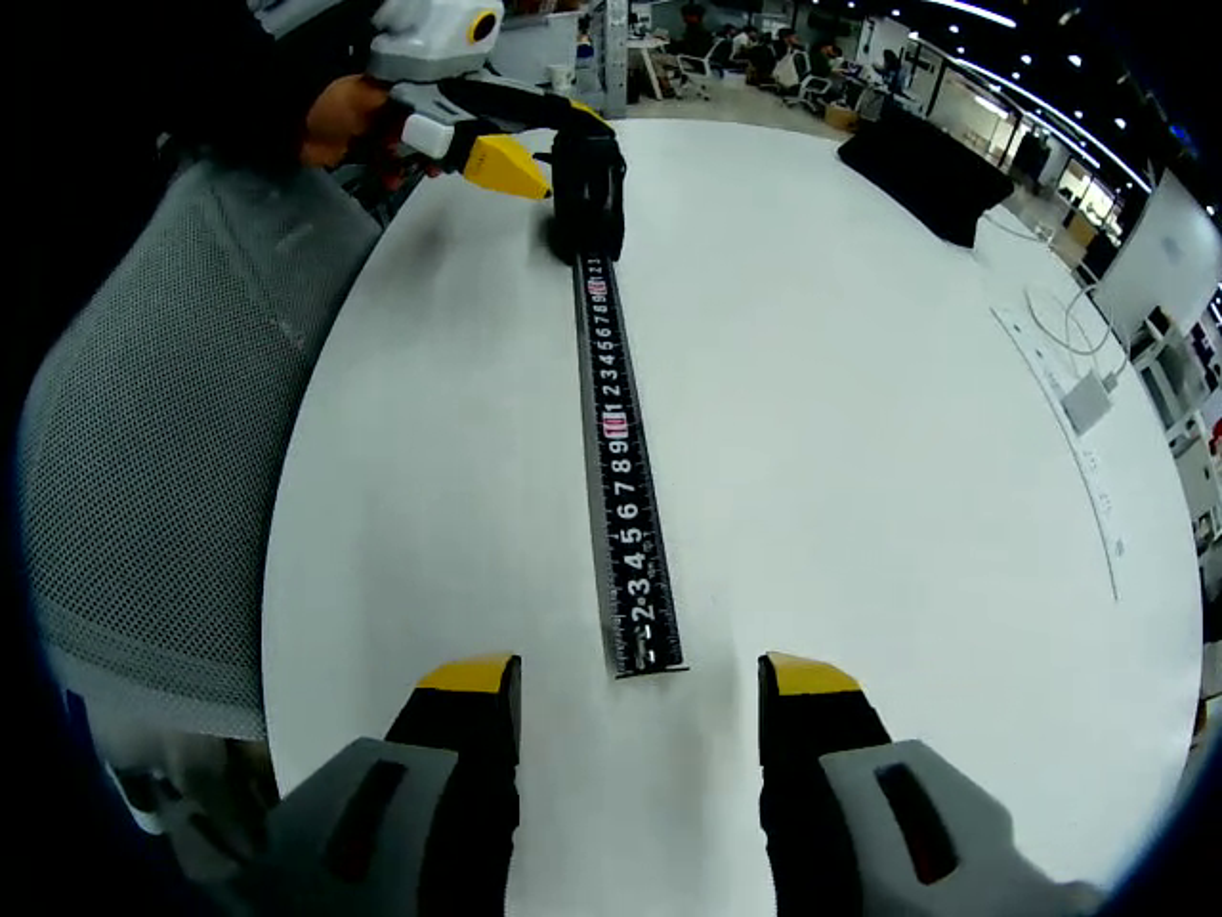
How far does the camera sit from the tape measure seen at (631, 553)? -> around 14.6 centimetres
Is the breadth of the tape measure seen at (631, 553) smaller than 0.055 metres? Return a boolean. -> true
